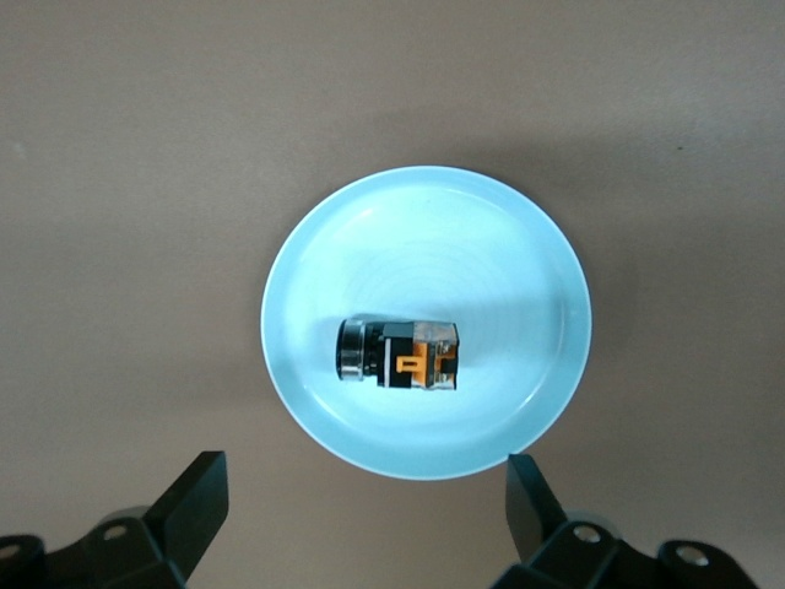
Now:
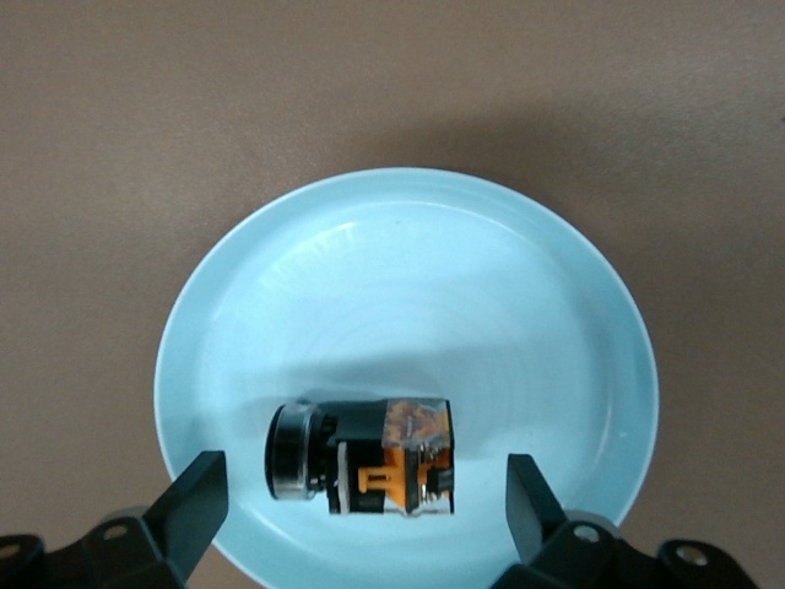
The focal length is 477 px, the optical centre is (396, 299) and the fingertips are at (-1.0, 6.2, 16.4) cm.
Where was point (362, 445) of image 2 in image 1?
[400, 341]
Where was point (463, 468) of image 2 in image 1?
[462, 371]
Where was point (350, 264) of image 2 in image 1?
[394, 228]
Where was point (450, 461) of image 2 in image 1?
[456, 356]
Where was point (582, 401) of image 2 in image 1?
[543, 330]
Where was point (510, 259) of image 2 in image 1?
[502, 230]
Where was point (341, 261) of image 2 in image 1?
[389, 226]
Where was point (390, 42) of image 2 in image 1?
[430, 84]
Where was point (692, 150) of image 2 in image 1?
[621, 164]
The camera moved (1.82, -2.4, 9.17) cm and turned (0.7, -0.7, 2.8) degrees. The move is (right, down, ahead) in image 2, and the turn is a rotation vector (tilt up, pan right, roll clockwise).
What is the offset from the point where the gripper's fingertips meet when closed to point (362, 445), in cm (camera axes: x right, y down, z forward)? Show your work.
Same point in image 1: (400, 341)
Lens distortion: small
With the camera's turn undone = (400, 341) rotated by (-0.7, 0.7, -2.8) degrees = (408, 346)
Disparity in y = 346 − 445 = -99 px
Pixels from centre = 346 − 299 = 47 px
Depth = (focal length × move down − pixels from centre × move ahead) ÷ disparity = (477 × (-2.4) − 47 × 9.17) ÷ (-99) = (-1144.8 − 430.99) ÷ (-99) = -1575.79 ÷ (-99) = 15.9 cm
Right of the camera = (x − centre x) × depth ÷ focal length = (362 − 396) × 15.9 ÷ 477 = -1.1 cm
Down from the camera = (y − centre y) × depth ÷ focal length = (445 − 299) × 15.9 ÷ 477 = 4.9 cm
Offset = (right, down, depth) − fingertips = (-1.1, 4.9, 15.9) − (-1.0, 6.2, 16.4) = (-0.1, -1.3, -0.5) cm
Between the fingers? maybe
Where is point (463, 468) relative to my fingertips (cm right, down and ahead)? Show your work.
Same point in image 1: (462, 371)
Lens distortion: small
With the camera's turn undone = (462, 371) rotated by (-0.7, 0.7, -2.8) degrees = (472, 374)
Disparity in y = 374 − 468 = -94 px
Pixels from centre = 374 − 299 = 75 px
Depth = (focal length × move down − pixels from centre × move ahead) ÷ disparity = (477 × (-2.4) − 75 × 9.17) ÷ (-94) = (-1144.8 − 687.75) ÷ (-94) = -1832.55 ÷ (-94) = 19.5 cm
Right of the camera = (x − centre x) × depth ÷ focal length = (463 − 396) × 19.5 ÷ 477 = 2.7 cm
Down from the camera = (y − centre y) × depth ÷ focal length = (468 − 299) × 19.5 ÷ 477 = 6.9 cm
Offset = (right, down, depth) − fingertips = (2.7, 6.9, 19.5) − (-1.0, 6.2, 16.4) = (3.7, 0.7, 3.1) cm
Between the fingers? no
